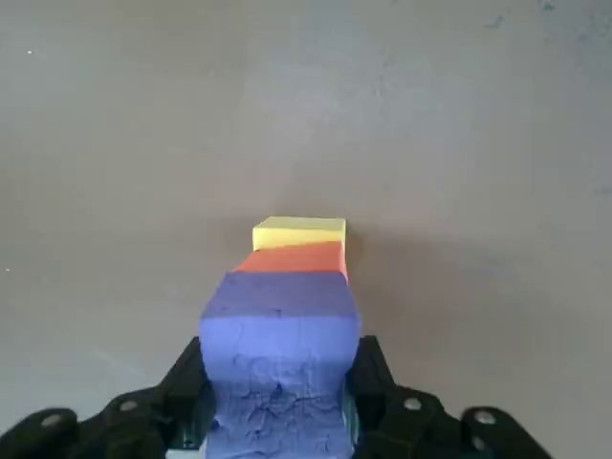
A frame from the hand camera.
Question: Tell me how far into the scene the purple cube at pixel (280, 355) sits, measured from the camera. A rough figure will do.
Answer: roughly 12 cm

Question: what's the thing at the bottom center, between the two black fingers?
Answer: It's a purple-blue block with a cracked, wrinkled-looking front face.

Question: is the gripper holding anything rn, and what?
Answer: yes, a purple-blue block

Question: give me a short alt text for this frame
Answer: A black gripper holds a worn block in front of other colored blocks over a plain grey surface.

Question: If I drew a straight line from pixel (175, 190) to the purple cube at pixel (280, 355), how long would it be? A rough figure will do.
Answer: roughly 23 cm

